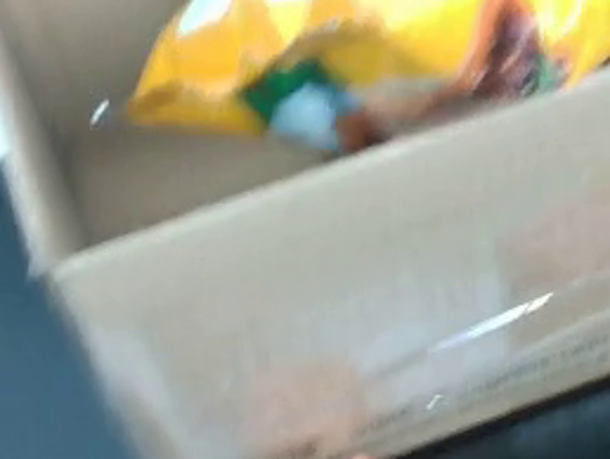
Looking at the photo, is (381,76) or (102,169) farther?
(102,169)

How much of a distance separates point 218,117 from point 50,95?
0.640 ft

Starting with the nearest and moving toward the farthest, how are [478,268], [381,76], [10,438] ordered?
1. [381,76]
2. [478,268]
3. [10,438]

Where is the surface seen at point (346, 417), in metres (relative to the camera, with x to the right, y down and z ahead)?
(0.013, 0.060, 0.456)

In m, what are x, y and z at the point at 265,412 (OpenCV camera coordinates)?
(-0.012, 0.056, 0.437)

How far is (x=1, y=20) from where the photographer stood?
55.6cm

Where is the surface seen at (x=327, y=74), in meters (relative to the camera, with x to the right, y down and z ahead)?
(0.006, -0.039, 0.361)

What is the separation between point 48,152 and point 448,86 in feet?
0.807

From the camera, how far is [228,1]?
1.327ft

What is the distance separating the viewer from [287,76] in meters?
0.377

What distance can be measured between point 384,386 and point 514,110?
114 millimetres

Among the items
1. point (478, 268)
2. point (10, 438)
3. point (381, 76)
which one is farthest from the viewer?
point (10, 438)

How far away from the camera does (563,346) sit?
0.468 m

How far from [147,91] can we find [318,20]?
107mm

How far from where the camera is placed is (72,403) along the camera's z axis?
53.3 cm

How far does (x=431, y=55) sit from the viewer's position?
0.325 meters

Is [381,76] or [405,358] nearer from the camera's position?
[381,76]

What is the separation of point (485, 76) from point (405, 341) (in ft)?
0.392

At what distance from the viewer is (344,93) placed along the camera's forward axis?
1.195 feet

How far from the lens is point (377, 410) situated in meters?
0.459

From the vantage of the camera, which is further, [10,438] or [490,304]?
[10,438]

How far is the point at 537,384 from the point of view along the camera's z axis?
482mm

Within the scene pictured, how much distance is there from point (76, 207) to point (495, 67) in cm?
28.3
